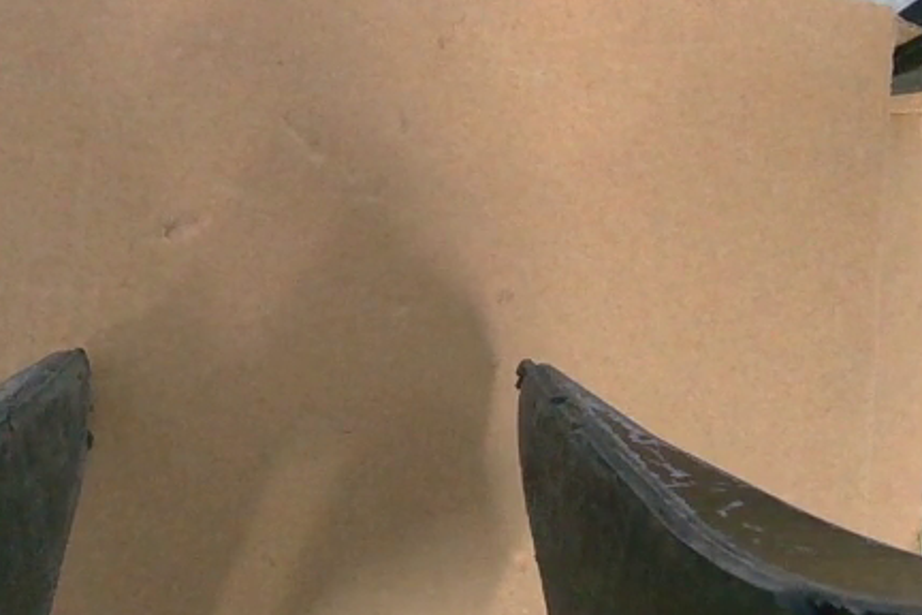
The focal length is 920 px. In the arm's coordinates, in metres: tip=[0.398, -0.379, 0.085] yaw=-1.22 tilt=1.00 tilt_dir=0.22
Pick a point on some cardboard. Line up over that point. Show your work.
Cardboard: at (353, 154)
Spot straight below the gripper: (297, 375)
Gap right in the picture ≈ 0.008 m
Gap up in the picture ≈ 0.037 m
Picture right, in the arm's axes = (cos(yaw), sin(yaw)) = (cos(-1.22), sin(-1.22)) = (0.344, -0.939)
Picture up, in the arm's axes = (-sin(yaw), cos(yaw)) = (0.939, 0.344)
Move = gap right × picture right + gap up × picture up = 0.008 × (0.344, -0.939) + 0.037 × (0.939, 0.344) = (0.037, 0.005) m
Target = tip + move = (0.398, -0.379) + (0.037, 0.005) = (0.435, -0.374) m
Length of the move = √(0.037² + 0.005²) = 0.037 m
Lined up before the move (within 0.02 m)? 0.037 ≥ 0.02, so no
